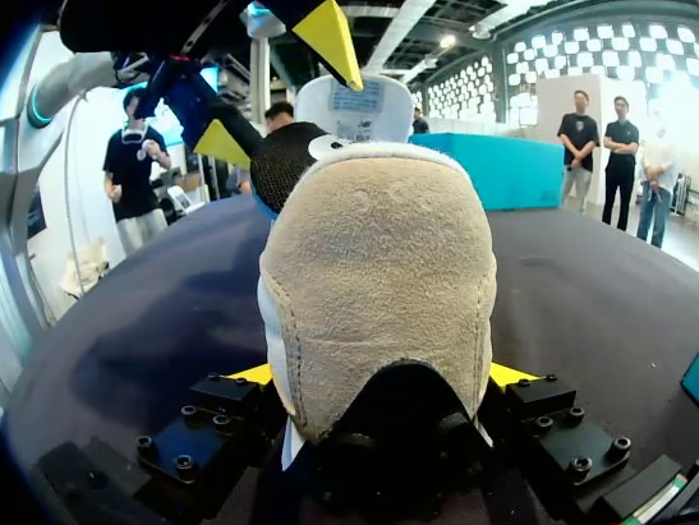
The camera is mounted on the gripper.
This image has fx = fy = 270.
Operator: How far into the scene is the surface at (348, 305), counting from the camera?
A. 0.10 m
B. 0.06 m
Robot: B
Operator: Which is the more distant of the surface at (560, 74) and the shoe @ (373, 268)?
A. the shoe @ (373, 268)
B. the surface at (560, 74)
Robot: B
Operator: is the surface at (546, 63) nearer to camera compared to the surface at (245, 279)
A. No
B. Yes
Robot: A
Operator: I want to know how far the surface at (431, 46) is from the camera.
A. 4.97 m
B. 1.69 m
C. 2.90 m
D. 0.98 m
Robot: A
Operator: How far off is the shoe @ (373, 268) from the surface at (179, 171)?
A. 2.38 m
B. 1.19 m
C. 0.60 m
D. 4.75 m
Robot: D
